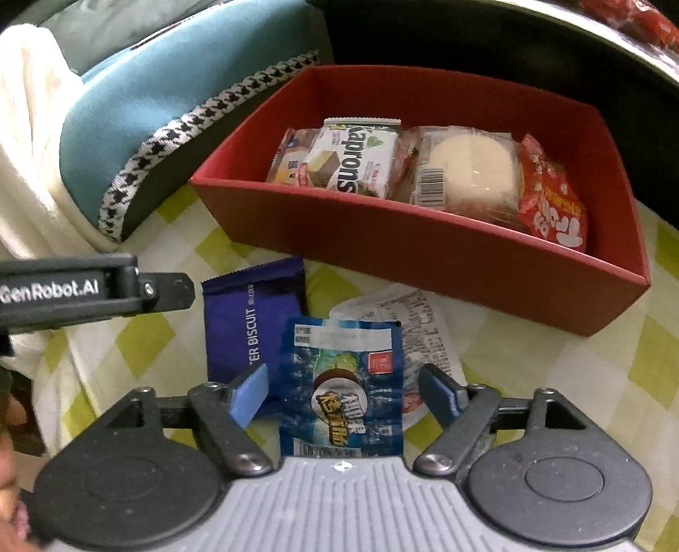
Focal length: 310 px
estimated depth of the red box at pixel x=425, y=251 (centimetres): 16
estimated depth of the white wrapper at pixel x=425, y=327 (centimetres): 18
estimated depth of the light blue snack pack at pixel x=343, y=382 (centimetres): 13
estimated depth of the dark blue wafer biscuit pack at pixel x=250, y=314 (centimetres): 20
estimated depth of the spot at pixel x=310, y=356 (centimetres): 13
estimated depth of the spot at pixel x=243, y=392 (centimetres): 10
